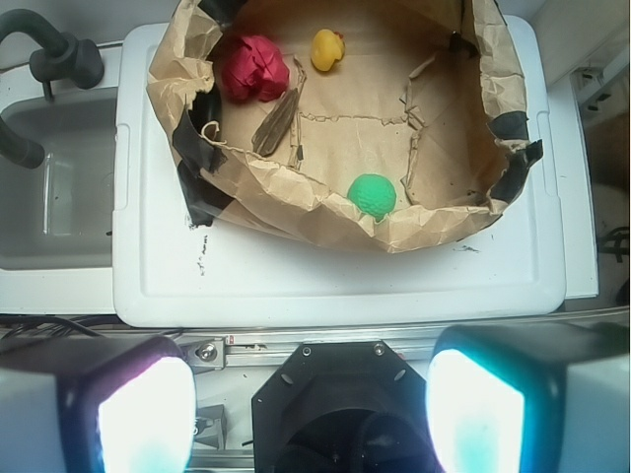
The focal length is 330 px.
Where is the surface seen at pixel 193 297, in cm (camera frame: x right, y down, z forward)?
(-9.3, 4.9, 28.3)

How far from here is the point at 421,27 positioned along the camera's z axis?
28.0cm

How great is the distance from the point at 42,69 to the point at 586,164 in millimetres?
525

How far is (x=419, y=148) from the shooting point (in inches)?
11.19

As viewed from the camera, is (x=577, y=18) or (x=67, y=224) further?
(x=67, y=224)

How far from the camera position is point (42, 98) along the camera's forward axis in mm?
321

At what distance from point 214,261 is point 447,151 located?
0.743ft

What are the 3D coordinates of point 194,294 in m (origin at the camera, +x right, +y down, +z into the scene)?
(-0.092, 0.046, 0.284)

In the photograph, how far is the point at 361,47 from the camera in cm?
29.1

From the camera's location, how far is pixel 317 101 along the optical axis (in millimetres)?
290

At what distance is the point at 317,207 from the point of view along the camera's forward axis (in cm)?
17.0

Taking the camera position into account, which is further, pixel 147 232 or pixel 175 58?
pixel 147 232

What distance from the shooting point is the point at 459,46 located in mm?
273

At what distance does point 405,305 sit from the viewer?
27.7 centimetres

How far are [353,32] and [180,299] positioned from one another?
0.936 ft

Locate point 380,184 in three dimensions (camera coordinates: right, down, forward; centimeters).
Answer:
(6.7, -4.7, 27.3)

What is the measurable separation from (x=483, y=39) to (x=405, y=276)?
0.593 ft

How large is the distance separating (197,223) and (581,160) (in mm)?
365

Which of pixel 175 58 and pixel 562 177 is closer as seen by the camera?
pixel 175 58

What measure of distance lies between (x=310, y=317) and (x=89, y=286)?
0.211 metres

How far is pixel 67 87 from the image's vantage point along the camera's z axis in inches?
12.40
